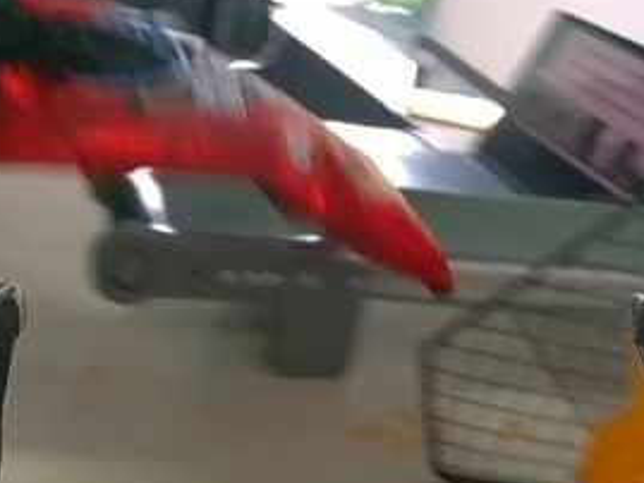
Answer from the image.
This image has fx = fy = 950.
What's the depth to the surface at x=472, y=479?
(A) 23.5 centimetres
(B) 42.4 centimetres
B
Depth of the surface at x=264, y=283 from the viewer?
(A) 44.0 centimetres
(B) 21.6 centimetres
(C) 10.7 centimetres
A
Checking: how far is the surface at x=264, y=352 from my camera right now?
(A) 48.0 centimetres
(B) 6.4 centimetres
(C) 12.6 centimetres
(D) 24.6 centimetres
A
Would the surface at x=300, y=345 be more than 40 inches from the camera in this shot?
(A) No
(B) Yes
A
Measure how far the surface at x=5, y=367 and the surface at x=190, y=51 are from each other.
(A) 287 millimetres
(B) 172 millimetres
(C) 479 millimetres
A
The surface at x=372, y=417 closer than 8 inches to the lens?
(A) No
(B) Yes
A
